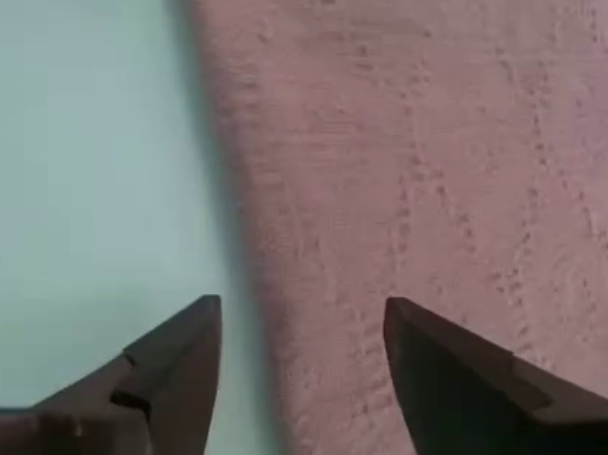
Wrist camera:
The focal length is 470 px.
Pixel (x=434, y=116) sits 18 centimeters from the camera.
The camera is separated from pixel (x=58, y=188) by 12 centimeters.
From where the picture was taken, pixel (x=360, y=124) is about 17 centimeters away.
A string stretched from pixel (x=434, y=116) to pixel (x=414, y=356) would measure 12 centimeters.
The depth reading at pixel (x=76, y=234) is 12 centimeters.
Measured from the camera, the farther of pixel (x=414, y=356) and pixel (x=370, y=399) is pixel (x=370, y=399).
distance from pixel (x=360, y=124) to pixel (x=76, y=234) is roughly 10 centimeters
